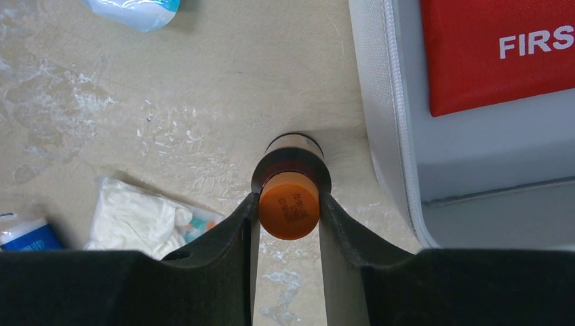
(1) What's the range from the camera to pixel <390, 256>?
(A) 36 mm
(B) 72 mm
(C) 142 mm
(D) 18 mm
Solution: B
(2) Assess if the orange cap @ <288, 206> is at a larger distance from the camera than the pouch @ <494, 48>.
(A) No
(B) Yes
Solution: A
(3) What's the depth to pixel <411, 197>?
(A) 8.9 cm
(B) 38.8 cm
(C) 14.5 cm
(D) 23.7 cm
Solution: C
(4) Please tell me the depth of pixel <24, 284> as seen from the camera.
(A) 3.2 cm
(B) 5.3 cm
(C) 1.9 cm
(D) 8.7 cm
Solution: A
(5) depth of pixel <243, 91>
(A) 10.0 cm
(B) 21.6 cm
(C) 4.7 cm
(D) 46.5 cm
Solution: B
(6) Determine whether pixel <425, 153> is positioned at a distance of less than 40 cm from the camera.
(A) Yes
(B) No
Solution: A
